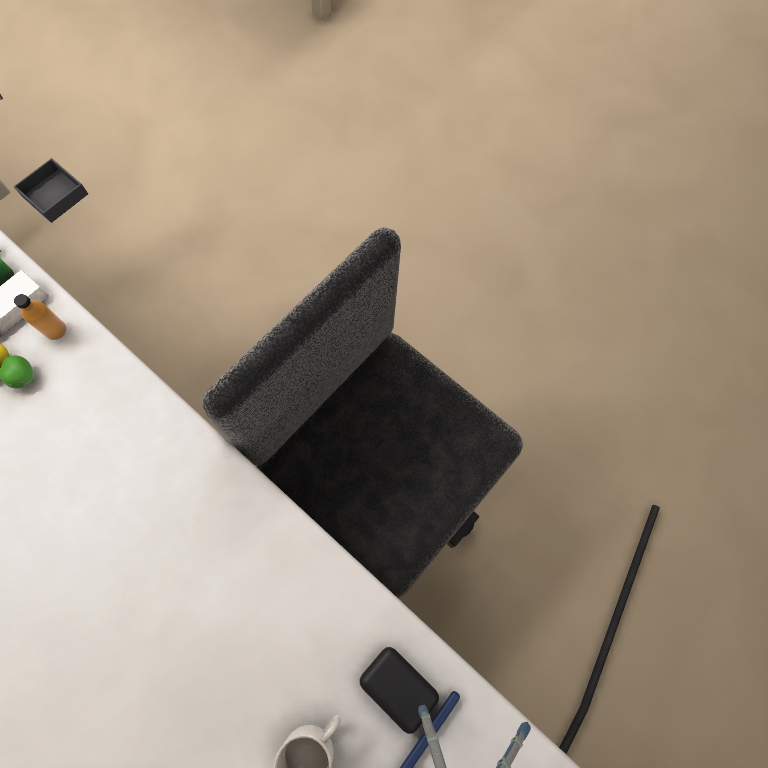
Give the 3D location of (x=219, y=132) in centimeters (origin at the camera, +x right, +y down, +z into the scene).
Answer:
(-62.6, -95.7, 231.6)

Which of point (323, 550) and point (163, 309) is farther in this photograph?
point (163, 309)

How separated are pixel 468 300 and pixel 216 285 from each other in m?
0.870

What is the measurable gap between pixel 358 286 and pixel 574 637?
1.278 meters

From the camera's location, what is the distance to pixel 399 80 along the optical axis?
242.4cm

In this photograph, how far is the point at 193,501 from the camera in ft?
3.602

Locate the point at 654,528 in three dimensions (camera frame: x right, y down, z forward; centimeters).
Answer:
(82.4, 44.0, 185.5)

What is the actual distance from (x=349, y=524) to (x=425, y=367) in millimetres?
402

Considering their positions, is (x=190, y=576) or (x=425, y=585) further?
(x=425, y=585)

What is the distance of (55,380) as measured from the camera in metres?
1.168

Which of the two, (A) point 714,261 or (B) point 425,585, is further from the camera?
(A) point 714,261

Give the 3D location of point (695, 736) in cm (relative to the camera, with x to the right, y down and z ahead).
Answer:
(85.3, 96.5, 166.7)

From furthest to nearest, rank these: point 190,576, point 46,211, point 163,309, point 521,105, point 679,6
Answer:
point 679,6, point 521,105, point 163,309, point 46,211, point 190,576

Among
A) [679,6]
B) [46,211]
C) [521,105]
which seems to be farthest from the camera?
[679,6]

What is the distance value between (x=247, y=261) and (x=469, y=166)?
0.904m

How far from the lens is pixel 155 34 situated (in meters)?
2.473

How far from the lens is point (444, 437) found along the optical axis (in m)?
1.377

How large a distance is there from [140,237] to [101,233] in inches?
5.49

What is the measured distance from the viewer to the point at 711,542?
6.052 feet

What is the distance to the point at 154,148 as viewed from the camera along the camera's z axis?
228.3 cm

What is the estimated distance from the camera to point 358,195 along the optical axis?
2.235 metres

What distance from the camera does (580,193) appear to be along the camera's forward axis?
2.263 meters

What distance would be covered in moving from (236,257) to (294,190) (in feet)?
1.122
